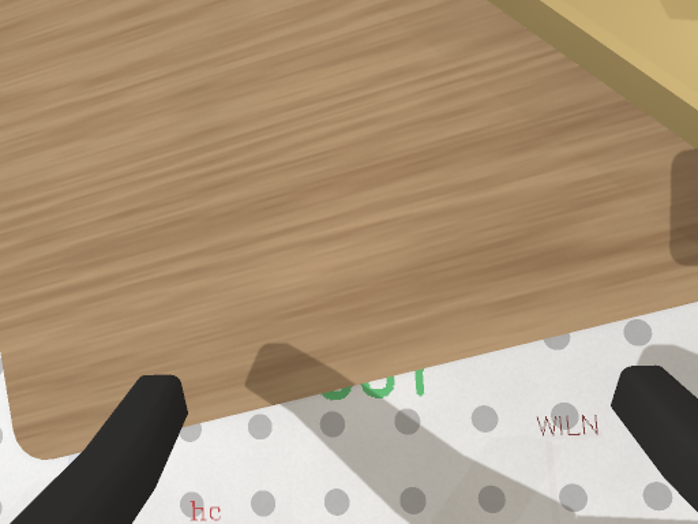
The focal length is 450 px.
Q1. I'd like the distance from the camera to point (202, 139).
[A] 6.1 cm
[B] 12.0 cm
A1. [B] 12.0 cm

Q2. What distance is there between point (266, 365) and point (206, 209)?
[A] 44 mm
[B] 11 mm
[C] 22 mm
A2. [A] 44 mm

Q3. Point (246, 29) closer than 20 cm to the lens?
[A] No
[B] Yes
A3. [B] Yes

